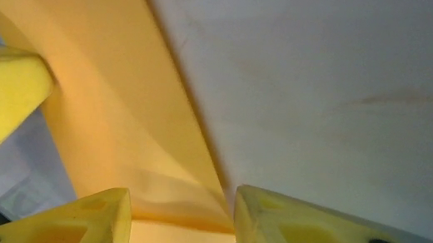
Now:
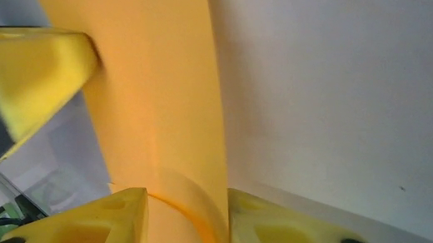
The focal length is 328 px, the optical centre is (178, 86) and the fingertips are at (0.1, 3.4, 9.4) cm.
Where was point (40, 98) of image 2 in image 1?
out of view
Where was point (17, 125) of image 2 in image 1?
out of view
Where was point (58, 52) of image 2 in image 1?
[12, 75]
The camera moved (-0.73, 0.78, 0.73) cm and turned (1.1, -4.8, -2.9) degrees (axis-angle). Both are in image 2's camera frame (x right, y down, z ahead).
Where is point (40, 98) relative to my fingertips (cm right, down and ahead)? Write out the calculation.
Same point in image 1: out of view, so can't triangulate
Estimated depth ≈ 11.0 cm
Right of the camera = (x − centre x) × depth / focal length = (40 − 178) × 11.0 / 328 = -4.6 cm
Down from the camera = (y − centre y) × depth / focal length = (98 − 86) × 11.0 / 328 = 0.4 cm
Offset = (right, down, depth) − fingertips = (-4.6, 0.4, 11.0) − (0.1, 3.4, 9.4) = (-4.7, -3.0, 1.6) cm
Between the fingers? no
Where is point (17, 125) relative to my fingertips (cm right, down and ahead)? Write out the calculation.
Same point in image 1: out of view, so can't triangulate
Estimated depth ≈ 10.6 cm
Right of the camera = (x − centre x) × depth / focal length = (17 − 178) × 10.6 / 328 = -5.2 cm
Down from the camera = (y − centre y) × depth / focal length = (125 − 86) × 10.6 / 328 = 1.3 cm
Offset = (right, down, depth) − fingertips = (-5.2, 1.3, 10.6) − (0.1, 3.4, 9.4) = (-5.3, -2.1, 1.2) cm
Between the fingers? no
